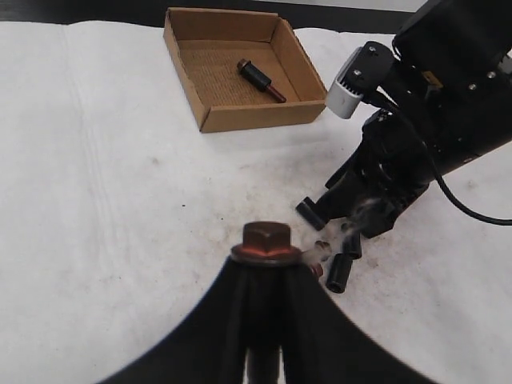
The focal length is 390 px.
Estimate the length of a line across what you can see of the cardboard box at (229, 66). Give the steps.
Real span: about 17.0 cm
Endpoints: (176, 71), (310, 59)
Span in the image = sqrt((310 - 176)^2 + (71 - 59)^2) = 135 px
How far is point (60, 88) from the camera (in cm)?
39.2
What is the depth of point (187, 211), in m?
0.37
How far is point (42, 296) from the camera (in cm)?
28.8
